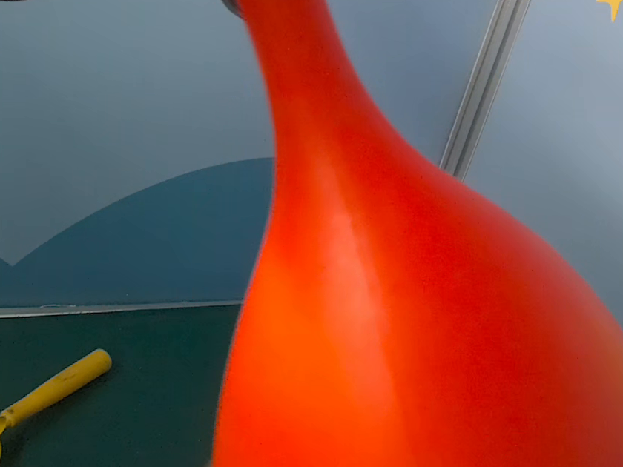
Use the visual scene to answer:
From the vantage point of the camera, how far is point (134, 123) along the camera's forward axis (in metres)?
0.70

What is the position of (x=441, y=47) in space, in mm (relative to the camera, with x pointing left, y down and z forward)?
(-192, -259, 700)

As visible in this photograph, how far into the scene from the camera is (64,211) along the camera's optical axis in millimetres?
746

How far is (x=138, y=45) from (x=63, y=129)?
0.13 m

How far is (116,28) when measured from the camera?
0.64 metres

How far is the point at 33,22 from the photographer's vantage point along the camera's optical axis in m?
0.62

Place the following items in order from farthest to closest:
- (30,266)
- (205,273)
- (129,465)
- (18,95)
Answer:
(205,273)
(30,266)
(18,95)
(129,465)

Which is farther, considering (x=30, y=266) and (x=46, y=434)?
(x=30, y=266)

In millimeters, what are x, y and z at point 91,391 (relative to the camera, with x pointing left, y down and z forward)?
(229, 161, 674)

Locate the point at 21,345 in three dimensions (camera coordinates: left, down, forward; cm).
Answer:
(31.6, 11.6, 71.6)

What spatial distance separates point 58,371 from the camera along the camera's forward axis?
69.0 cm

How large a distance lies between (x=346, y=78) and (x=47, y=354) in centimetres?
72.5

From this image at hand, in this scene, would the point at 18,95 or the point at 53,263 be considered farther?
the point at 53,263

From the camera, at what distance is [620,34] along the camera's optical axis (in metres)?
0.50

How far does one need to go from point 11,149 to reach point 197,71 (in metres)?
0.22

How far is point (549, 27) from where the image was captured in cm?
61.6

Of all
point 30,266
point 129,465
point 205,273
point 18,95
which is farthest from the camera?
point 205,273

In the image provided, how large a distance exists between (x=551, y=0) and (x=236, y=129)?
466mm

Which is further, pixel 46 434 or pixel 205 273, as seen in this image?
pixel 205 273

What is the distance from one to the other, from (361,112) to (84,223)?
754 millimetres

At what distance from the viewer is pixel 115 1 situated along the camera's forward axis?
2.029 feet

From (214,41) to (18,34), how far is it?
190 millimetres

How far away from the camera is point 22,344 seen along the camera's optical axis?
71.6 centimetres
